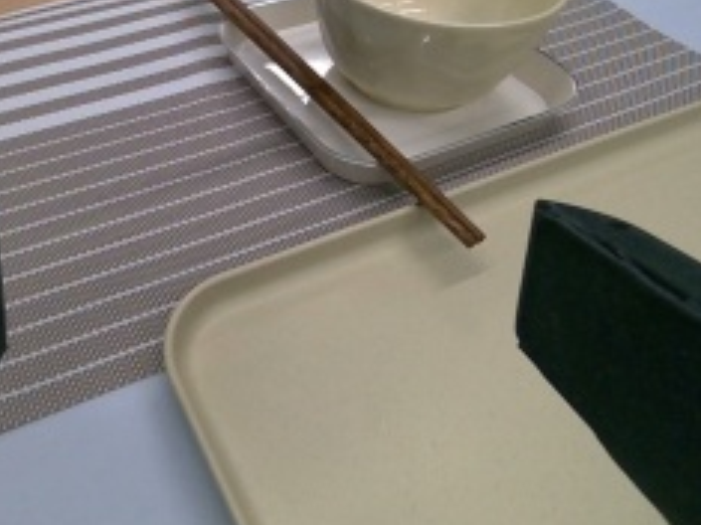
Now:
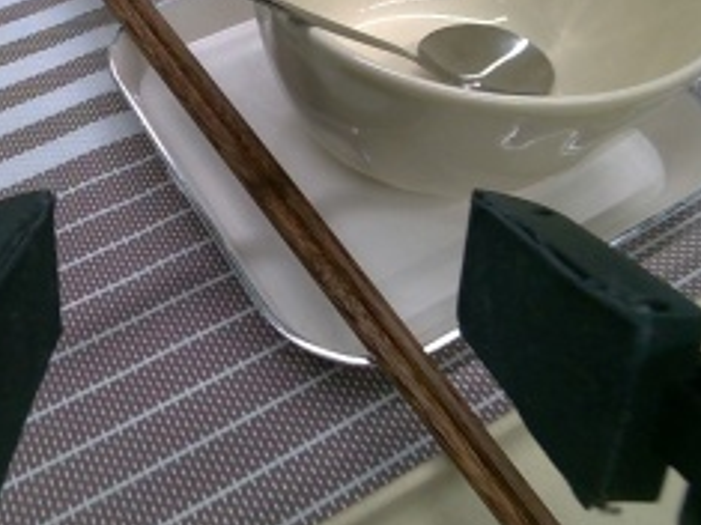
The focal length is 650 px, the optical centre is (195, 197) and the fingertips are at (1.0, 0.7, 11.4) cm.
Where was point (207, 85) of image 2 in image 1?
[281, 43]
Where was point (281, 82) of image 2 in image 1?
[329, 42]
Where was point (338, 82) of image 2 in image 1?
[365, 23]
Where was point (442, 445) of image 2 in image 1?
[421, 204]
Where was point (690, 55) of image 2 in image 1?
[542, 9]
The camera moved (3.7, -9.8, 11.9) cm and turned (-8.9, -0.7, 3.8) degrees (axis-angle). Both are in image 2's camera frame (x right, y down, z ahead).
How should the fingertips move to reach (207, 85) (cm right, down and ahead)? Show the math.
In image 1: (281, 43)
Lens distortion: small
Without the rotation = (281, 43) rotated by (8.9, 0.7, -3.8) degrees = (279, -75)
Shift in y = -75 - 85 = -160 px
Pixels from centre = -75 - 197 = -272 px
Depth = (focal length * move down - pixels from centre * move ahead) / shift = (650 * (-9.8) - (-272) * 11.9) / (-160) = (-6370 - (-3236.8)) / (-160) = -3133.2 / (-160) = 19.6 cm
Right of the camera = (x - centre x) * depth / focal length = (207 - 195) * 19.6 / 650 = 0.4 cm
Down from the camera = (y - centre y) * depth / focal length = (85 - 197) * 19.6 / 650 = -3.4 cm
From the fingertips = (right, down, depth) - fingertips = (0.4, -3.4, 19.6) - (1.0, 0.7, 11.4) = (-0.6, -4.1, 8.2) cm
Would the fingertips close on that exact spot? no
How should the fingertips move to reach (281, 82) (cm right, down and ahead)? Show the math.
In image 1: (329, 42)
Lens distortion: small
Without the rotation = (329, 42) rotated by (8.9, 0.7, -3.8) degrees = (330, -80)
Shift in y = -80 - 82 = -162 px
Pixels from centre = -80 - 197 = -277 px
Depth = (focal length * move down - pixels from centre * move ahead) / shift = (650 * (-9.8) - (-277) * 11.9) / (-162) = (-6370 - (-3296.3)) / (-162) = -3073.7 / (-162) = 19.0 cm
Right of the camera = (x - centre x) * depth / focal length = (281 - 195) * 19.0 / 650 = 2.5 cm
Down from the camera = (y - centre y) * depth / focal length = (82 - 197) * 19.0 / 650 = -3.4 cm
From the fingertips = (right, down, depth) - fingertips = (2.5, -3.4, 19.0) - (1.0, 0.7, 11.4) = (1.5, -4.1, 7.6) cm
Would the fingertips close on that exact spot? no
